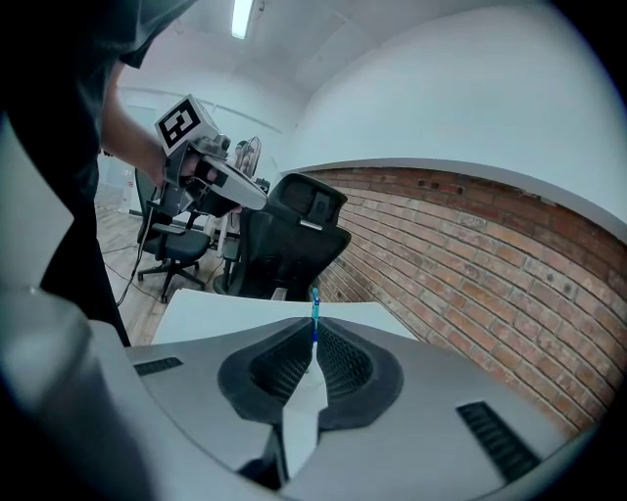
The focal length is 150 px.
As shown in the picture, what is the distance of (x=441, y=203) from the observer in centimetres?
52.9

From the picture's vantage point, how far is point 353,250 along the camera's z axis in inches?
36.91

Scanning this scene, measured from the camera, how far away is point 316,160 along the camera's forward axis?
1.335 meters

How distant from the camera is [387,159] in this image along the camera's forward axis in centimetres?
67.2

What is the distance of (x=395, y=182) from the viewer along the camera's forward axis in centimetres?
74.7

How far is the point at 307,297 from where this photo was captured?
3.050ft

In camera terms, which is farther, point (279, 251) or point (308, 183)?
point (279, 251)

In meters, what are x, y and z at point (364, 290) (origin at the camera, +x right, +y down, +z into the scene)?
(0.286, 0.245, 0.799)

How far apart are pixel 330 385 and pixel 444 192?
2.623 feet

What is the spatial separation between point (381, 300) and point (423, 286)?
22.7 centimetres

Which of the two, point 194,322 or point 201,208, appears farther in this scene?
point 194,322

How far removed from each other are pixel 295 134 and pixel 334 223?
2.542 metres

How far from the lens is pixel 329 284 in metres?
1.062

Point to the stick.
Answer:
(315, 308)

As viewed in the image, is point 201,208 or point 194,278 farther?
point 194,278

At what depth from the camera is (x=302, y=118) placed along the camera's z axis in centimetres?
222.9

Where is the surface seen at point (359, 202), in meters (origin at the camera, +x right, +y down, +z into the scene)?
(0.306, -0.310, 0.971)

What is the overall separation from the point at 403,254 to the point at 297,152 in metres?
2.015
